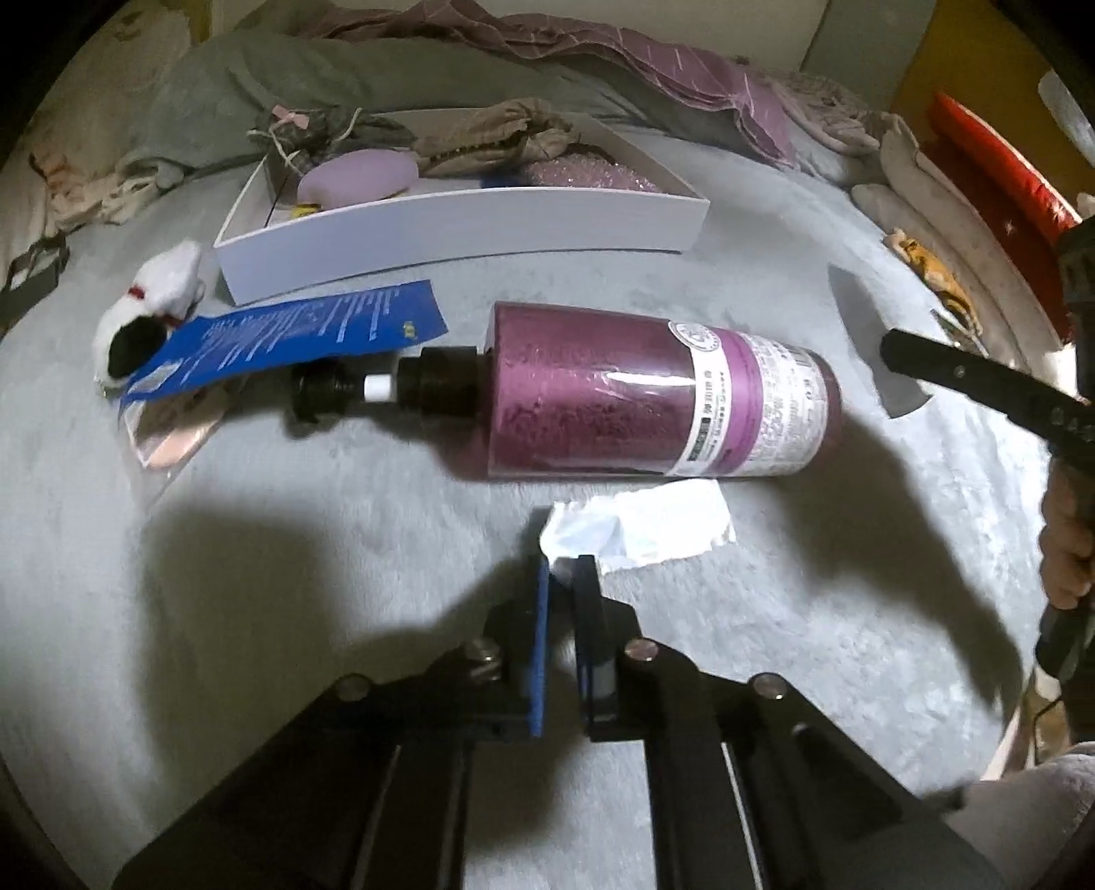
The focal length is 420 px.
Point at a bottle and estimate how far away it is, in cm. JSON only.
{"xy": [568, 391], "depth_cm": 11.2}
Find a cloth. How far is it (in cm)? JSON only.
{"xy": [519, 131], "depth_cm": 21.4}
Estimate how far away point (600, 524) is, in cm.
13.5
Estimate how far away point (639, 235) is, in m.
0.218
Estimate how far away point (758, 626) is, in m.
0.131
